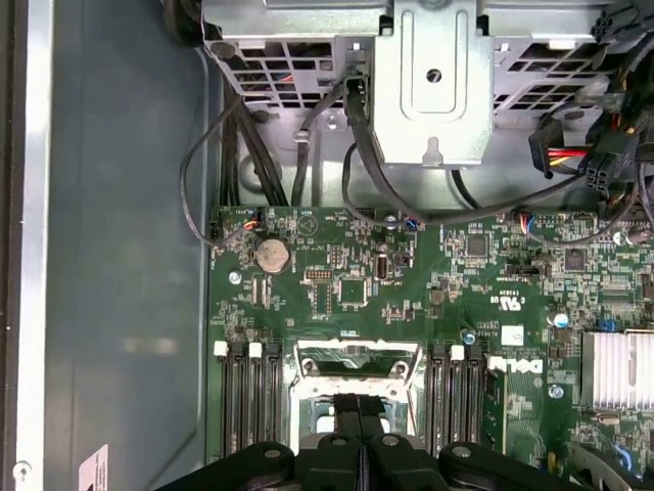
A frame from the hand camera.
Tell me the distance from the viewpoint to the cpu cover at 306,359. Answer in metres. about 0.246 m
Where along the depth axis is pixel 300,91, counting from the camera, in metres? about 0.228 m
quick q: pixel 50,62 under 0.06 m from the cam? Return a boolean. false
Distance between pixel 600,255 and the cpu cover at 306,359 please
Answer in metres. about 0.187 m
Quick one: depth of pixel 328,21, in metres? about 0.168 m
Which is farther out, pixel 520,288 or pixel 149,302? pixel 520,288
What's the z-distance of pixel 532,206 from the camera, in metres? about 0.250 m
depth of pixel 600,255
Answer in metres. about 0.239 m
